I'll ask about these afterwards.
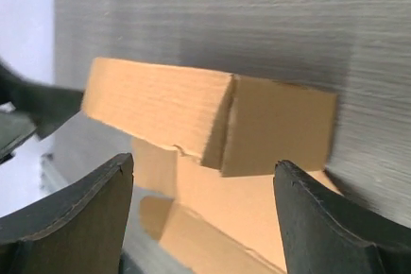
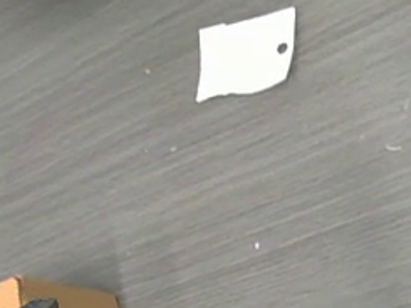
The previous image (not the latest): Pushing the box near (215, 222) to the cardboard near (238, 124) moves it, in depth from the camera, closer
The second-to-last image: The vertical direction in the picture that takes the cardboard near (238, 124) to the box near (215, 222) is down.
